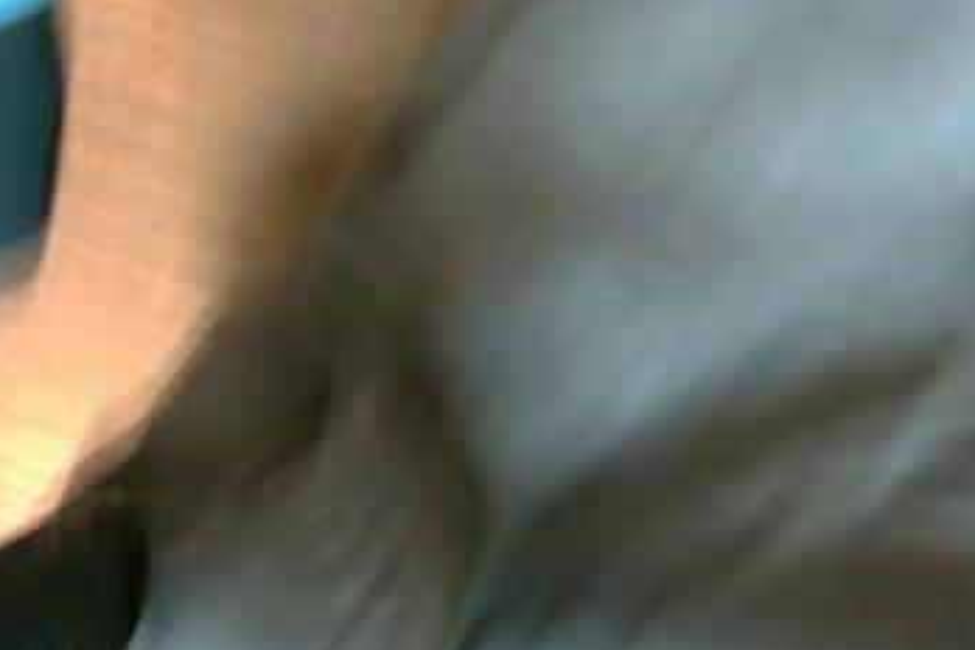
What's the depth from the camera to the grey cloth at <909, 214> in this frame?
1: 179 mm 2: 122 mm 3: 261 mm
2
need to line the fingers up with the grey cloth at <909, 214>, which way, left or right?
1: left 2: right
2
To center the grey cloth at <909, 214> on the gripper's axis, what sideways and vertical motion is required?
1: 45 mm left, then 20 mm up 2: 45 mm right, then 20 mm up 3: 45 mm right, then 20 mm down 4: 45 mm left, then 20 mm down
2
